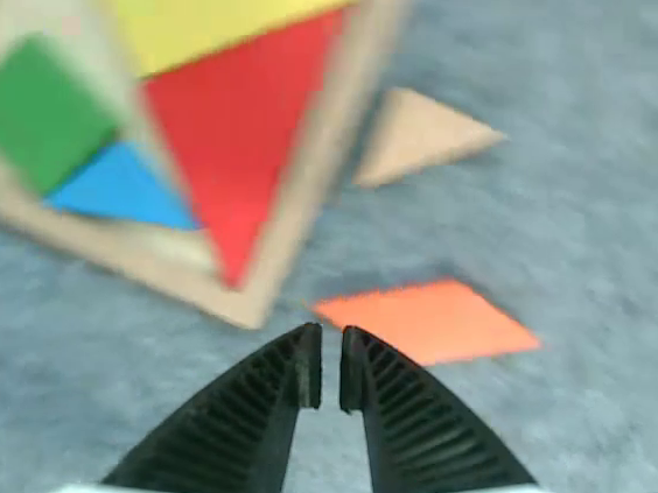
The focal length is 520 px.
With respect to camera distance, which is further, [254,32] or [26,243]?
[26,243]

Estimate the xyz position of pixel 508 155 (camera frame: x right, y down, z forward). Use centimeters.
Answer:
(5.8, -2.9, 16.6)

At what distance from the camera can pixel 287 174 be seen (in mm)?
162

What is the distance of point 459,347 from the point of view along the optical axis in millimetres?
172

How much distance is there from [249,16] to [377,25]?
0.037m

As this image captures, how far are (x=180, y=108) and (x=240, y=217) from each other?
0.036 meters

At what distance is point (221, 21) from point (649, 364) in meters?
0.180

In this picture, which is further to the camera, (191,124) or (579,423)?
(579,423)

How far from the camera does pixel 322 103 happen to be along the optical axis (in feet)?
0.515

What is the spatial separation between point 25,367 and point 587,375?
0.194 metres

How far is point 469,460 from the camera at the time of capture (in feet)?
0.270

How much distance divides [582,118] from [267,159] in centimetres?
10.0

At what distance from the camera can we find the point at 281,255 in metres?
0.168

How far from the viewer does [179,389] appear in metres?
0.186

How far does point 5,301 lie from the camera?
181 millimetres

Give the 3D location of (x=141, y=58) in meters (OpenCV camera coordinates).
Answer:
(-0.054, -0.054, 0.155)

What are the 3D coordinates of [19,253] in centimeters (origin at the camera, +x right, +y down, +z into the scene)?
(-10.1, 0.2, 17.8)

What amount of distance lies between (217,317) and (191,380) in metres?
0.025

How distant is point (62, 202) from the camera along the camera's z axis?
0.166 metres

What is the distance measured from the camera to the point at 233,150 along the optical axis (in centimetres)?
16.0

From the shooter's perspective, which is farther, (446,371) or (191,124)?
(446,371)
